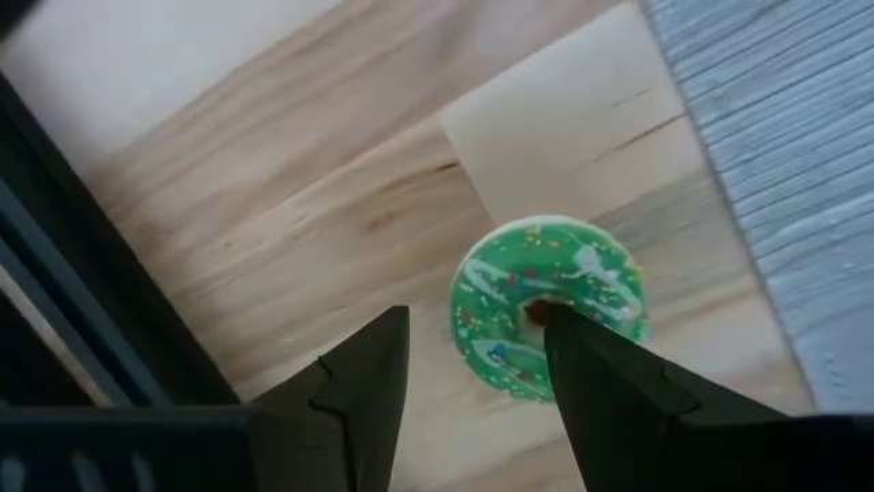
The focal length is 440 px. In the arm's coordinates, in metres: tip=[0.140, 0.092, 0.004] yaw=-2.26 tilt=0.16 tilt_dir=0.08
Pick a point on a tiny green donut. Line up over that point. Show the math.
Tiny green donut: pixel (546, 308)
Where the gripper would land: (481, 322)
Gap right in the picture ≈ 0.016 m
Gap up in the picture ≈ 0.006 m
Picture right, in the arm's axes = (cos(yaw), sin(yaw)) = (cos(-2.26), sin(-2.26)) = (-0.636, -0.772)
Picture up, in the arm's axes = (-sin(yaw), cos(yaw)) = (0.772, -0.636)
Move = gap right × picture right + gap up × picture up = 0.016 × (-0.636, -0.772) + 0.006 × (0.772, -0.636) = (-0.006, -0.016) m
New position = tip + move = (0.140, 0.092) + (-0.006, -0.016) = (0.134, 0.076) m
Length of the move = √((-0.006)² + (-0.016)²) = 0.017 m
Lined up to begin with (within 0.02 m)? 0.017 < 0.02, so yes
